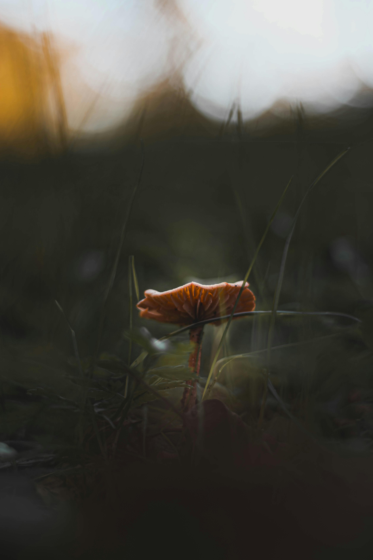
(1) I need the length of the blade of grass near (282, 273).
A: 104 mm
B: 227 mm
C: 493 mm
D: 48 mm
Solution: A
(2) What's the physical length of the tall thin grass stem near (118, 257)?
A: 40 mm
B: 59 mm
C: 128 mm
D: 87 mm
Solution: D
